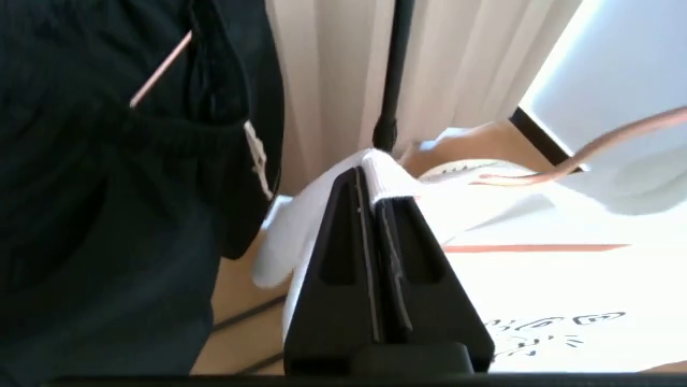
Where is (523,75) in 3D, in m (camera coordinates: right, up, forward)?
(0.703, 0.453, 1.335)

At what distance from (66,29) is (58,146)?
3.60 inches

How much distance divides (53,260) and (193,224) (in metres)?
0.11

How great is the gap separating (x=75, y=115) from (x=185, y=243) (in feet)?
0.49

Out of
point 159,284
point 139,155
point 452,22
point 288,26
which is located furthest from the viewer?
point 452,22

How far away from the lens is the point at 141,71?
30.6cm

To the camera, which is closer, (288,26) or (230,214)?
(230,214)

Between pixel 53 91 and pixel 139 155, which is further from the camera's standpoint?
pixel 139 155

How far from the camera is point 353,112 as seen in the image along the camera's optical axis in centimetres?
108.6

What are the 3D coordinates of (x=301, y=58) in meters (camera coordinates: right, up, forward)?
(-0.098, 0.330, 0.853)

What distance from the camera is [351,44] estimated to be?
0.88 m

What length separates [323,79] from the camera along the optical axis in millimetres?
935

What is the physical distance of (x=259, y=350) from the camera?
1.07 m

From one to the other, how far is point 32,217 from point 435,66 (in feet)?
3.52

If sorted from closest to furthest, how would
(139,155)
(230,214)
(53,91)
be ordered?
1. (53,91)
2. (139,155)
3. (230,214)

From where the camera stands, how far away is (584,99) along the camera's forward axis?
120.5 centimetres

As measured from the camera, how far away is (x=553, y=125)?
4.484ft

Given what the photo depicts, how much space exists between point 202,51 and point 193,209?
0.15m

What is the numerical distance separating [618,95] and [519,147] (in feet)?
1.43

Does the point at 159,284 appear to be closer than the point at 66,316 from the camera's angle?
No

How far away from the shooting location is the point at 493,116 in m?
1.50

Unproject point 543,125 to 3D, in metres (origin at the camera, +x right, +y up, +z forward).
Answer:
(0.826, 0.277, 1.411)

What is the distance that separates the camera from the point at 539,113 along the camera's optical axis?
141.2cm
